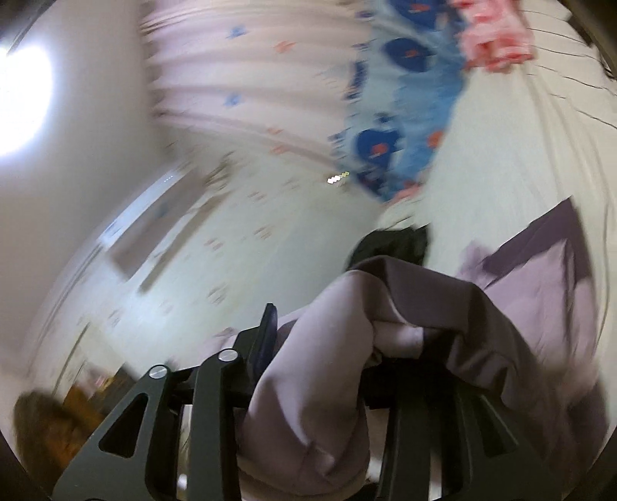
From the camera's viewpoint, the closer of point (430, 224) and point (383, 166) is point (430, 224).
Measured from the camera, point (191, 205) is 1703 millimetres away.
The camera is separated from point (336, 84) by 888 millimetres.
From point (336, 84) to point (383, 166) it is 451 millimetres.
